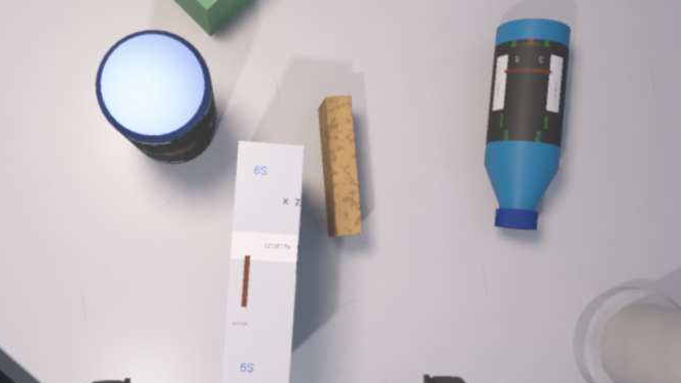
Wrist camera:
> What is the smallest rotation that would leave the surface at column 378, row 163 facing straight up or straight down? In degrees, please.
0
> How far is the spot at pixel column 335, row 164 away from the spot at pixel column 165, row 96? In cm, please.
13.7
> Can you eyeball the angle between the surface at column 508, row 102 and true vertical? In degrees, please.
39
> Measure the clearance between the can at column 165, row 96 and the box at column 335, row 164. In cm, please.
7.7
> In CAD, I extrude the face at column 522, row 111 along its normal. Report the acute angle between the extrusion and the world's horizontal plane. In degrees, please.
61
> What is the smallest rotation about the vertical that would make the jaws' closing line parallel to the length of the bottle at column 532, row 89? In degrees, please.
83
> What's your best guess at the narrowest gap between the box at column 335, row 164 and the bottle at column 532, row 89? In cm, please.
10.1
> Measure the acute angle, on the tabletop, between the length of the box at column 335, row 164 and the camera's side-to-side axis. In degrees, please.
85
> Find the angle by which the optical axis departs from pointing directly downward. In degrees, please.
10
